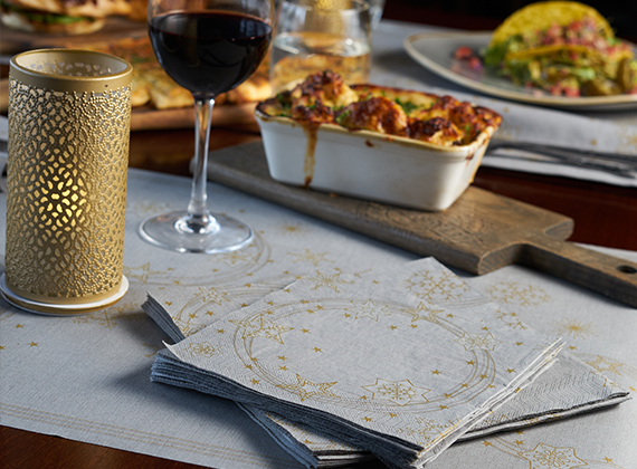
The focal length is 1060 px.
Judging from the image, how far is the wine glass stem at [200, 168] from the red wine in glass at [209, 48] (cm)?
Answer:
Around 8.3 centimeters, point to point.
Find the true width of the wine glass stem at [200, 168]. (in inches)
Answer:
Around 0.3 inches, I'd say.
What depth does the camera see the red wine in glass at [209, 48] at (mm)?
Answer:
Roughly 651 millimeters from the viewpoint.
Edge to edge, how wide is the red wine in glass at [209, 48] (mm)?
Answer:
It's about 70 millimeters across.
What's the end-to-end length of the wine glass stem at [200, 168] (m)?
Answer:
0.088 meters end to end.
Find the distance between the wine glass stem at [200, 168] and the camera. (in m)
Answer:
Estimated at 0.692 meters.
